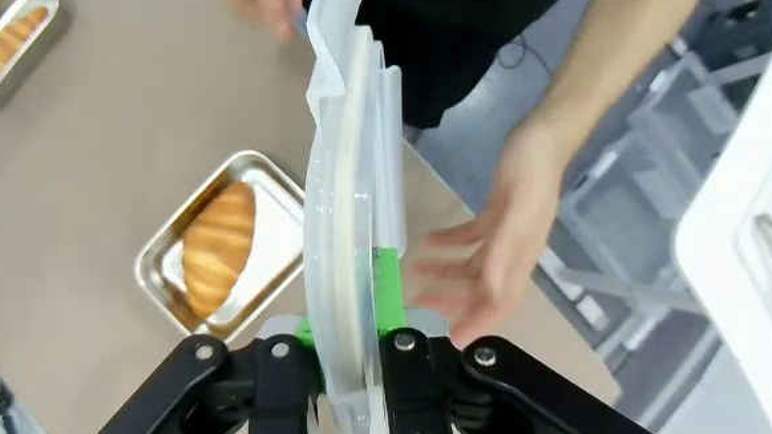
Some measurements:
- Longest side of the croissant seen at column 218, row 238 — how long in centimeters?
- 11.7 centimetres.
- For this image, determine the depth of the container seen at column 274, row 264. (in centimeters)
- 51.4 centimetres.
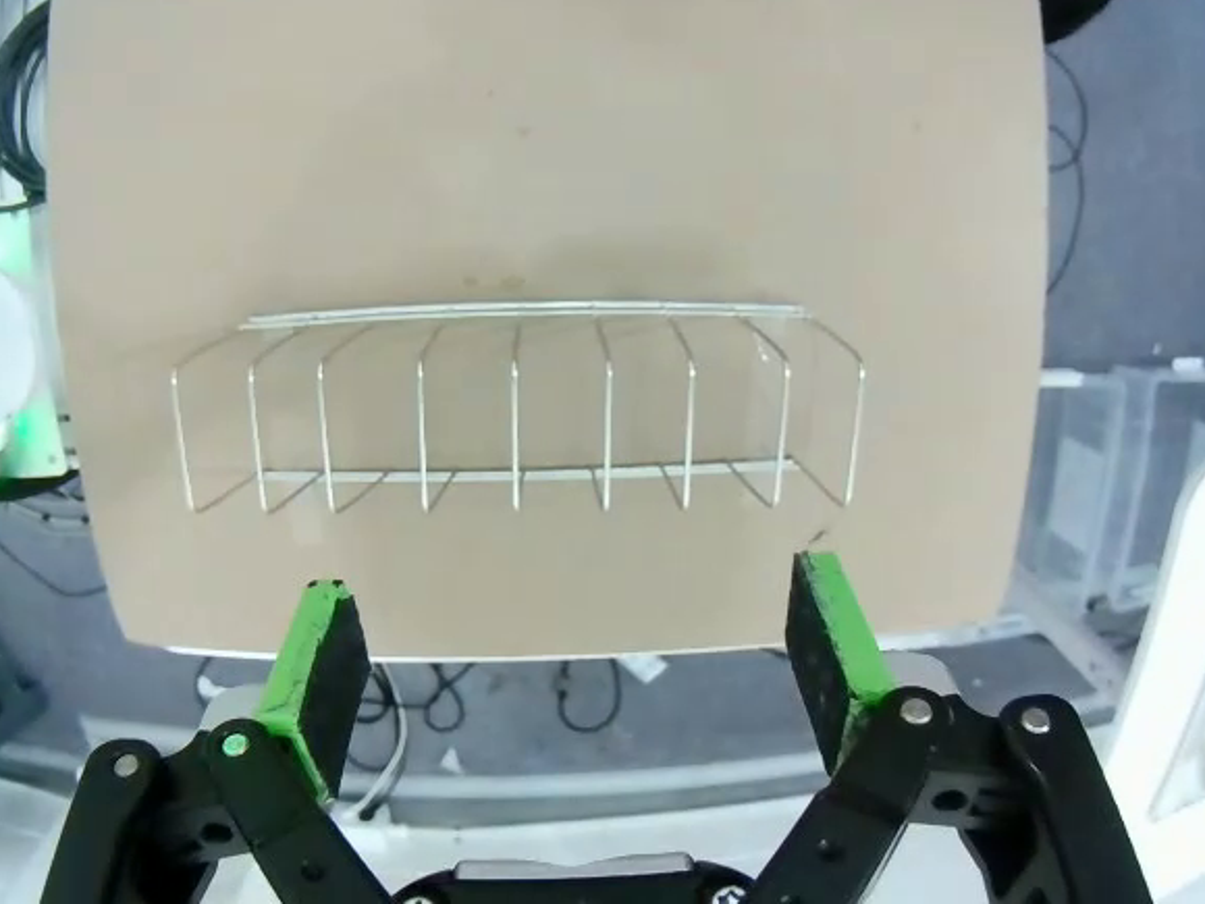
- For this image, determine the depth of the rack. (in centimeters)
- 39.1 centimetres.
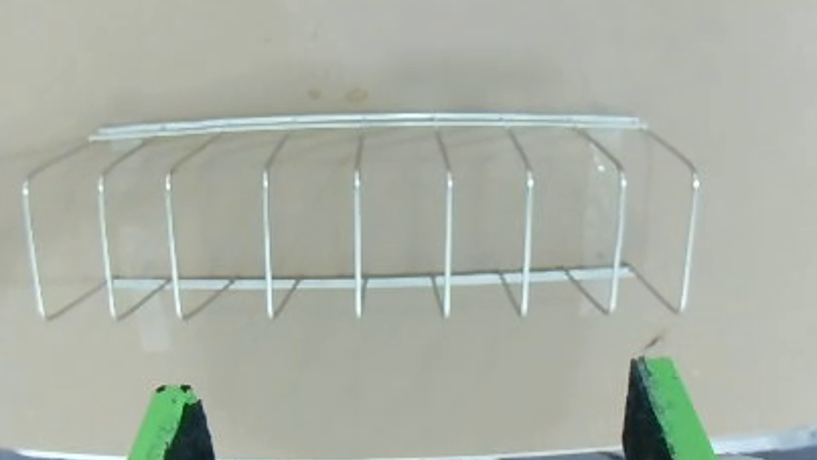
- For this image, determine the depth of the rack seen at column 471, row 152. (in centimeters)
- 39.5 centimetres.
